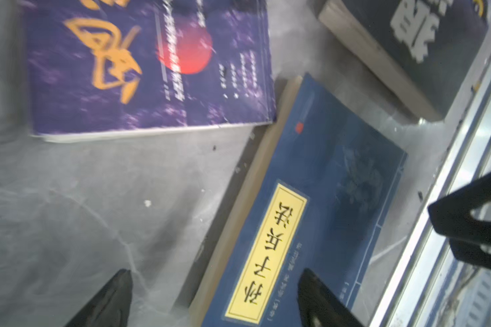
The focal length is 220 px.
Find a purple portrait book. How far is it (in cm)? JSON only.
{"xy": [145, 43], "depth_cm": 13.3}
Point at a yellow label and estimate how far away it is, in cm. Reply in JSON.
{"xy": [267, 253], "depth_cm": 16.0}
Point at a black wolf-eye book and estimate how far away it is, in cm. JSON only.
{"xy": [411, 23], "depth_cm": 18.4}
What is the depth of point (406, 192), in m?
0.21
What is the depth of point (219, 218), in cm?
17.0
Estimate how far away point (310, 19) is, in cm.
18.3
